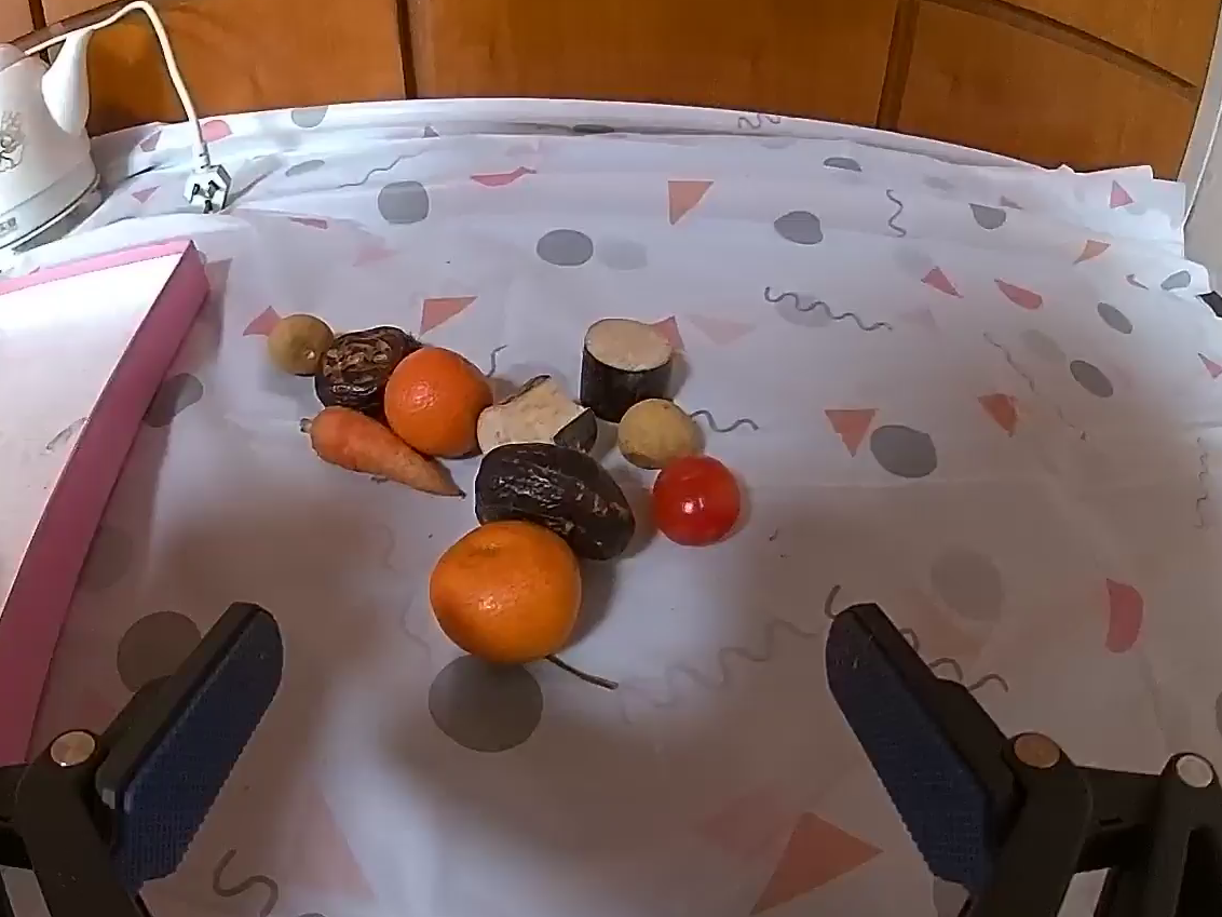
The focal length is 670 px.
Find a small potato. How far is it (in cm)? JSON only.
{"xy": [660, 432], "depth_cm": 22.6}
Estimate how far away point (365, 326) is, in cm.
29.7
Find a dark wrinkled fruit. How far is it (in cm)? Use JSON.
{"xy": [552, 486], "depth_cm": 18.0}
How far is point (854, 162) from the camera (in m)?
0.438
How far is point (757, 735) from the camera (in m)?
0.157
